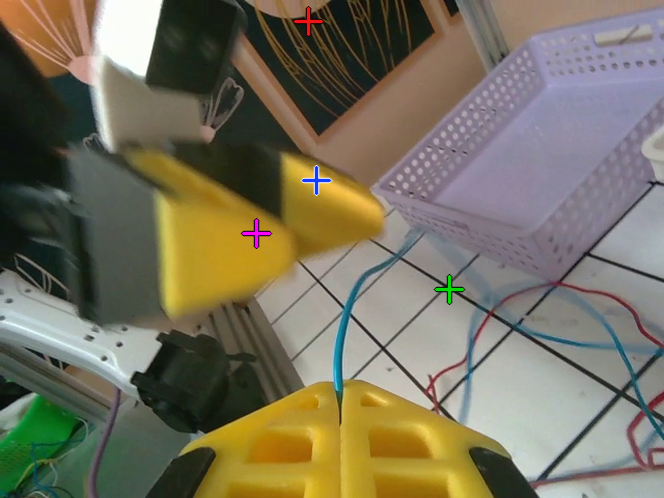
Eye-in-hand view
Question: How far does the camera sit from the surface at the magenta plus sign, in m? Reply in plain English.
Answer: Somewhere near 0.116m.

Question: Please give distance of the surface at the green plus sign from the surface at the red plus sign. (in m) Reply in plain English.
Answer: About 0.515m apart.

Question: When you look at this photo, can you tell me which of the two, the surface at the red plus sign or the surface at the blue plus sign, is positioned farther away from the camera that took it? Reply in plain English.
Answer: The surface at the red plus sign, by depth.

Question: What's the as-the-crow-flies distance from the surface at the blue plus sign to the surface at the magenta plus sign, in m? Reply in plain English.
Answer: 0.086m

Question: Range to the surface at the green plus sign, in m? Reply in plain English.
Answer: The depth is 0.456m.

